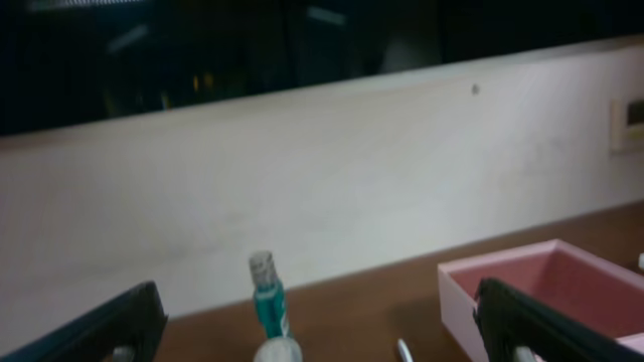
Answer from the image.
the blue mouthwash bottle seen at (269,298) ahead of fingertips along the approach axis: 0.215 meters
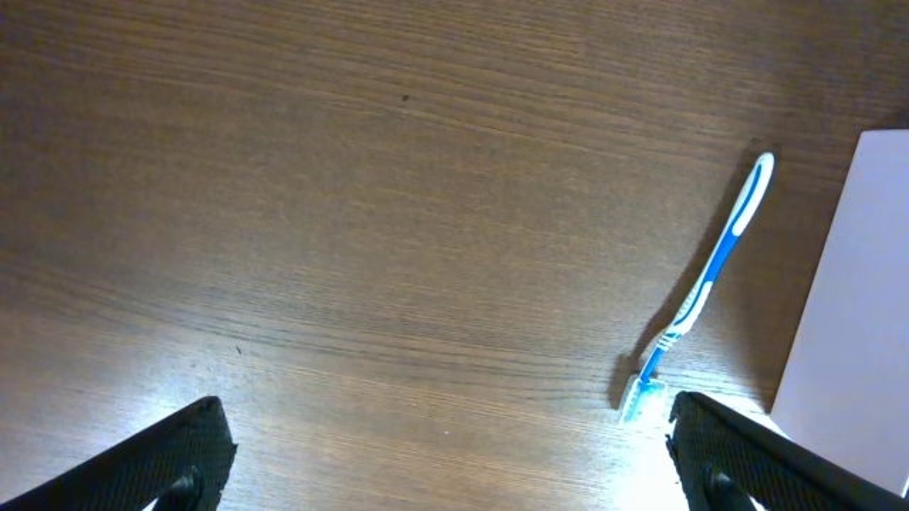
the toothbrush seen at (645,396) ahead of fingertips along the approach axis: 0.163 meters
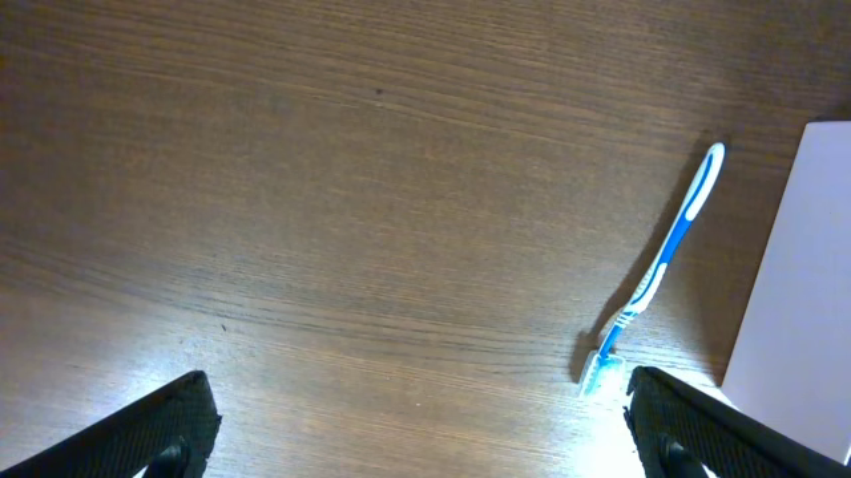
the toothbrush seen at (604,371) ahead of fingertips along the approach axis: 0.163 meters
